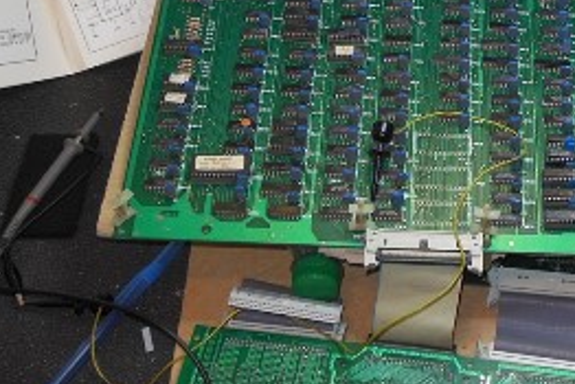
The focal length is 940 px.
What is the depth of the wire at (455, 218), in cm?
55.9
